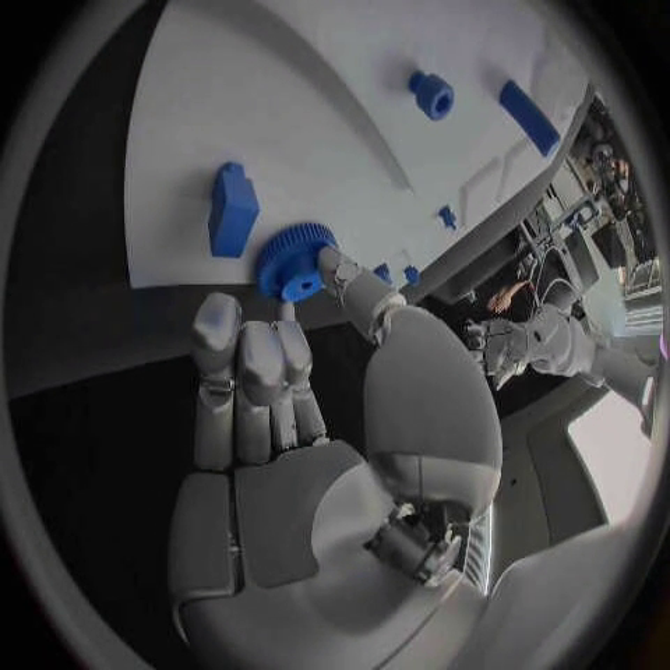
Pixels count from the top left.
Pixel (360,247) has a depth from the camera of 6.6 inches.
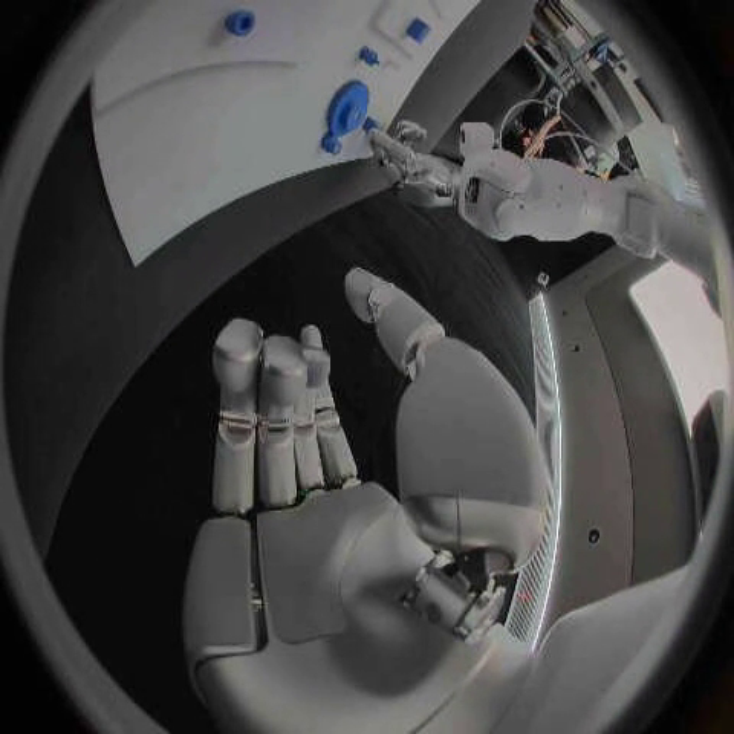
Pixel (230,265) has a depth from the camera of 9.4 inches.
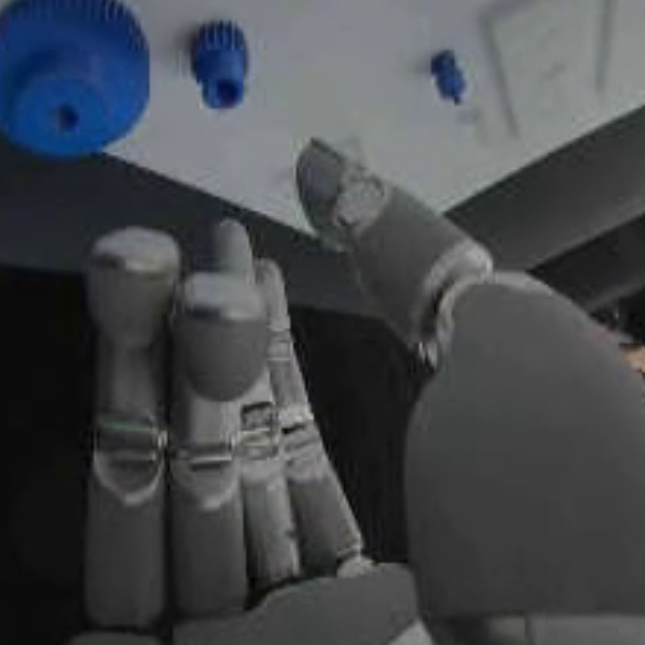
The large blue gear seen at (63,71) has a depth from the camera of 4.0 inches.
